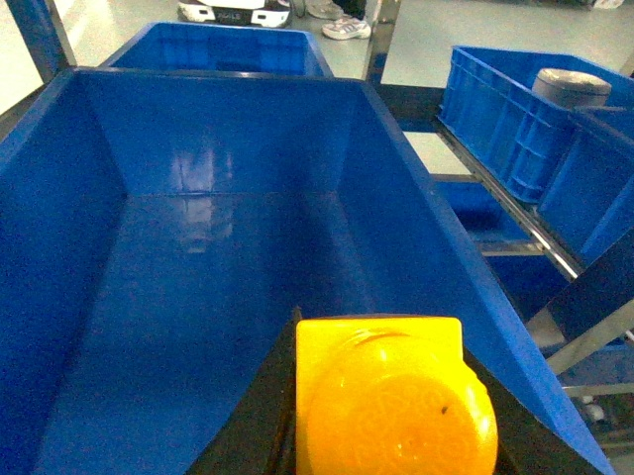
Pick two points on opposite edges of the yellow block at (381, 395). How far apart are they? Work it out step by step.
Actual span ≈ 3.1 cm
Edge pixels: (296, 395), (487, 395)
Apparent span = 487 - 296 = 191 px
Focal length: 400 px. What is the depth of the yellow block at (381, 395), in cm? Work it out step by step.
Distance = focal length * actual span / apparent span = 400 * 3.1 / 191 = 6.5 cm
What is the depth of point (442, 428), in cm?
6.0
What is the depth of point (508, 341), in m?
0.229
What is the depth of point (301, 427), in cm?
6.7
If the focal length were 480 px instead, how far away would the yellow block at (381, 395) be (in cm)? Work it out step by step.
Distance = focal length * actual span / apparent span = 480 * 3.1 / 191 = 7.8 cm
